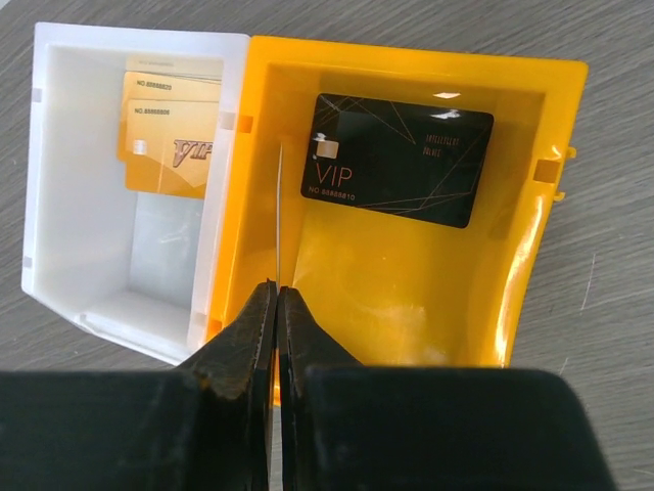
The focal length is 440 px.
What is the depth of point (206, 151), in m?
0.249
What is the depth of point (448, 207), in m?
0.212
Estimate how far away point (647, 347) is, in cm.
20.6
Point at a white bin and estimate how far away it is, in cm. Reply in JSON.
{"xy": [121, 244], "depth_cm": 29.6}
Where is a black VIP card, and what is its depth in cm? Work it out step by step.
Location: (394, 161)
Opposite edges: (312, 138), (480, 172)
Size in the image = sqrt((480 - 312)**2 + (172 - 138)**2) = 171 px
Real size ~ 8.4 cm
Depth = focal length * real size / size in the image = 440 * 8.4 / 171 = 21.6 cm
